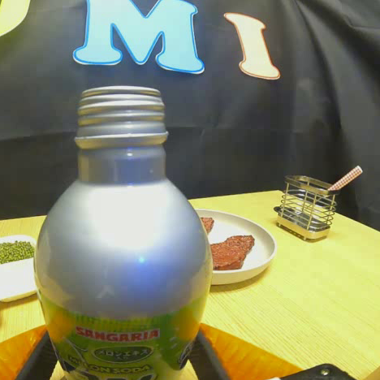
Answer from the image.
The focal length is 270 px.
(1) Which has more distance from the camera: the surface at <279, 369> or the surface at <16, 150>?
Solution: The surface at <16, 150>.
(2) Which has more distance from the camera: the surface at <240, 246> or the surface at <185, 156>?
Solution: The surface at <185, 156>.
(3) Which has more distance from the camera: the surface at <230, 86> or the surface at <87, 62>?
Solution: The surface at <230, 86>.
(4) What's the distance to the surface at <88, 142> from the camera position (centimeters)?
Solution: 8 cm.
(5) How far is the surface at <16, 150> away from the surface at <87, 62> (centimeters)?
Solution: 26 cm.
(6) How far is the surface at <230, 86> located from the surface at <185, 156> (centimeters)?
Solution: 27 cm.
